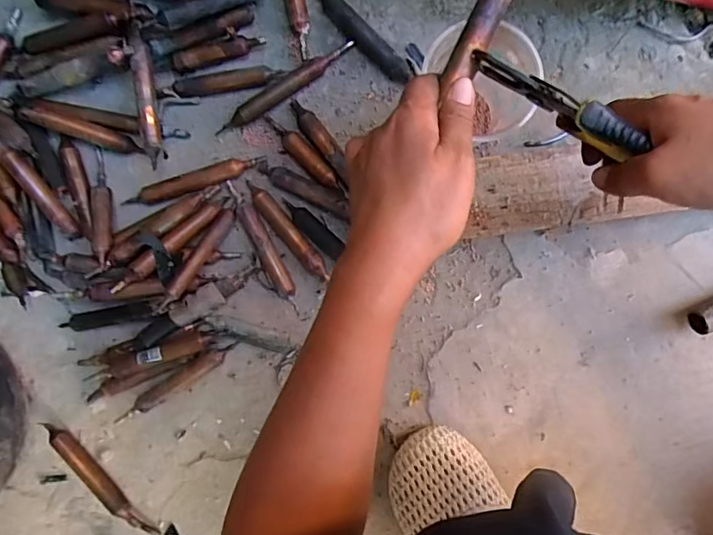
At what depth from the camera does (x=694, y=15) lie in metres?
0.504

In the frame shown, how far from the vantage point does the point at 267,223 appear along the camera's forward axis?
531 mm

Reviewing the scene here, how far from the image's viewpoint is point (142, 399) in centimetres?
53.9

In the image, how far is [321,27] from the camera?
521 mm

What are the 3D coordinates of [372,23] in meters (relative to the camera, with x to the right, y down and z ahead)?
(0.016, -0.240, 0.513)

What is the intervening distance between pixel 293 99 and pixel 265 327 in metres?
0.229

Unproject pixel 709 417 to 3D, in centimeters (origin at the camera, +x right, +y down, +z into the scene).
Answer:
(35.2, 15.0, 50.0)

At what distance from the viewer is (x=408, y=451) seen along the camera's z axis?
1.611 feet

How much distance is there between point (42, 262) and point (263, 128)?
255mm

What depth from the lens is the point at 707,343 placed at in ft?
1.625

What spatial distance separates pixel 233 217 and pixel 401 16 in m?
0.260

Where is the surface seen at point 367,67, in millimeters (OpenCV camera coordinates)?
(12, -201, 522)

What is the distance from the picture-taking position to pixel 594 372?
505 millimetres

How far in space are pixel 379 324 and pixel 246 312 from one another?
29.5cm

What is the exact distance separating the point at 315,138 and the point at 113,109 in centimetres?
20.5

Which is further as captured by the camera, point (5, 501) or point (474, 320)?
point (5, 501)

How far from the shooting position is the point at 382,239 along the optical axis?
0.907 ft

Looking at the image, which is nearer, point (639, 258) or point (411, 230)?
point (411, 230)

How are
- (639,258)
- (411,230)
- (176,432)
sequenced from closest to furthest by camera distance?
1. (411,230)
2. (639,258)
3. (176,432)

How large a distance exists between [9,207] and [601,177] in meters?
0.529

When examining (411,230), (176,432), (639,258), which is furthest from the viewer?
(176,432)

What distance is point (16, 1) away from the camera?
0.521 m

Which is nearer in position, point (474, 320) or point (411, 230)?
point (411, 230)
